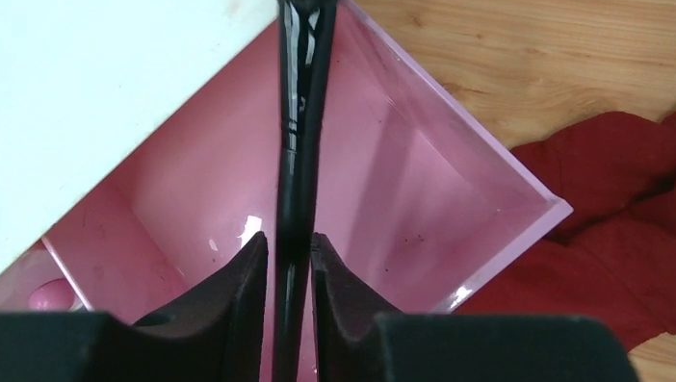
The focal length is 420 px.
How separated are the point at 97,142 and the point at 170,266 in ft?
0.297

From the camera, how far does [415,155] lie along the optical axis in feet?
0.669

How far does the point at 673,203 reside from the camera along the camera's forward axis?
301 millimetres

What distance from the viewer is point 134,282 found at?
182mm

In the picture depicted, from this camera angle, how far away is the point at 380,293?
0.654ft

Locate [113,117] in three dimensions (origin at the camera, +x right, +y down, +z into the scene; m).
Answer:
(-0.083, -0.027, 0.147)

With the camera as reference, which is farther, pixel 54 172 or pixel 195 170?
pixel 195 170

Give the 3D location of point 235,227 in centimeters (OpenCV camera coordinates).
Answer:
(-5.4, 1.9, 21.5)

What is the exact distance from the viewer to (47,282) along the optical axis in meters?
0.183

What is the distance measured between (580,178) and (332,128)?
22.9cm

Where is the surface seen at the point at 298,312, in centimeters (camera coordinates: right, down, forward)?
(-1.5, 4.6, 15.7)

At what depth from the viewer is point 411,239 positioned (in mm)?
200

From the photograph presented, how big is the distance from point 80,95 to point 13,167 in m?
0.040

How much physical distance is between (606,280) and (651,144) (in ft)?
0.345

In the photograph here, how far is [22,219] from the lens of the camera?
149 millimetres

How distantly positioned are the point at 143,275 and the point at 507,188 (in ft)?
0.536

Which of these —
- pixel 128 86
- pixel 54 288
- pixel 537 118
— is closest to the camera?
pixel 128 86

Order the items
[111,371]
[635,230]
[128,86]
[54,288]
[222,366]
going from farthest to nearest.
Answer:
[635,230] → [54,288] → [128,86] → [222,366] → [111,371]

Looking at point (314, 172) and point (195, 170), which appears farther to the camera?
point (195, 170)

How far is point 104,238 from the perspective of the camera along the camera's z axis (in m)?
0.184

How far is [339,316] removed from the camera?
0.076 metres

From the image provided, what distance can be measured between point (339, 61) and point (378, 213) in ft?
0.265

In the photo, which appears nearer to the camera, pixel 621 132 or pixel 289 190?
pixel 289 190
